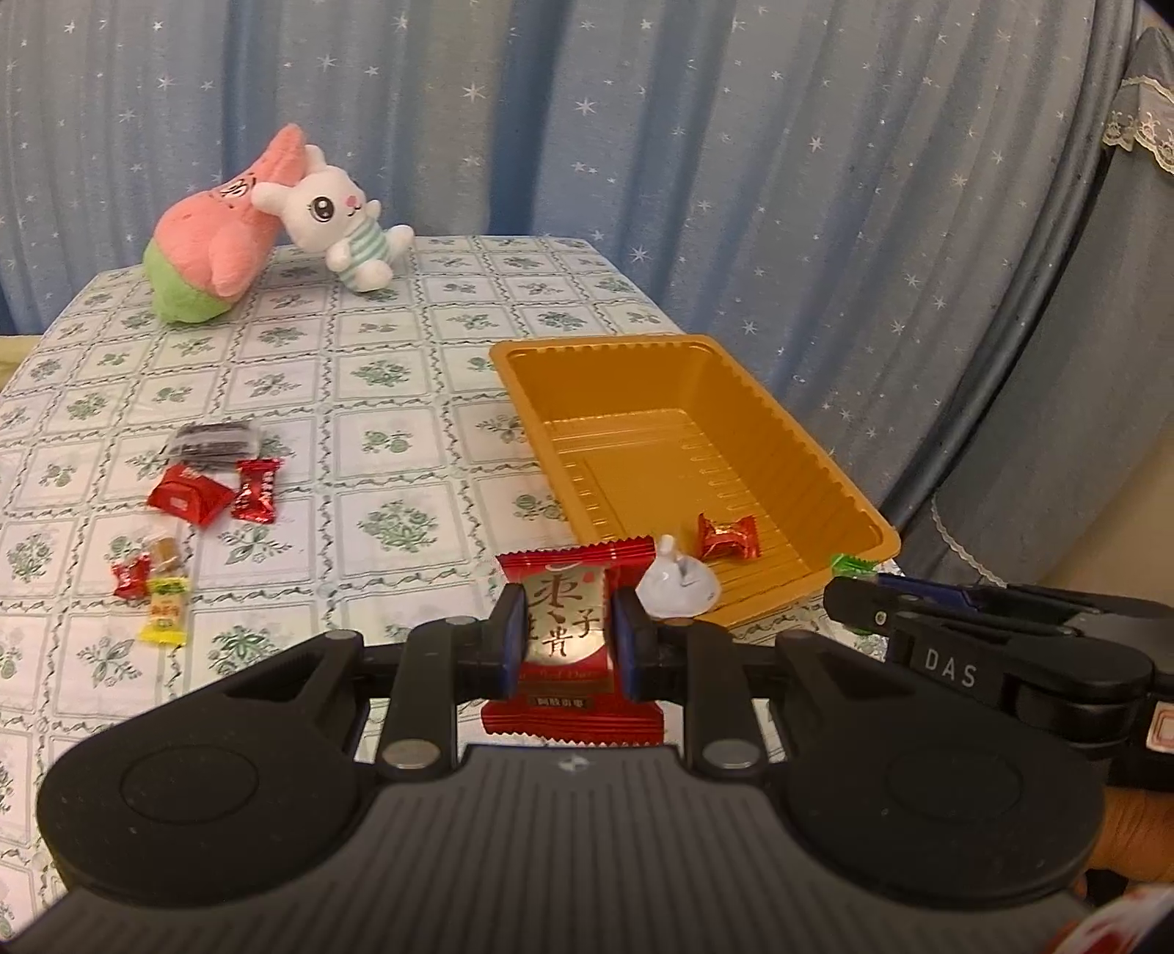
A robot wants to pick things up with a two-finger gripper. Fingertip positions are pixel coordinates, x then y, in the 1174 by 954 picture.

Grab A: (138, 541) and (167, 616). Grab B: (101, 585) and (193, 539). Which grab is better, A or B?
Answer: B

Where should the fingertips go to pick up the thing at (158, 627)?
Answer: [[105, 569], [205, 598]]

